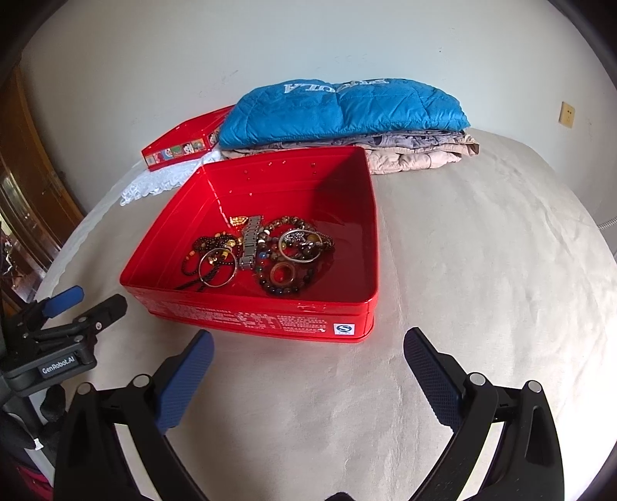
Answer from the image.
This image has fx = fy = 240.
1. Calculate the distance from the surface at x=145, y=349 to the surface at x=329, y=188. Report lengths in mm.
322mm
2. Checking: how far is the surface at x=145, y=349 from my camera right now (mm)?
208mm
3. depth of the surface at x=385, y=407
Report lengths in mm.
151mm
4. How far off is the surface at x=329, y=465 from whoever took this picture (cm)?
12.7cm
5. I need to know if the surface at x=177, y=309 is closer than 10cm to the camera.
No
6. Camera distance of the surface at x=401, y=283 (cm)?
22.0cm
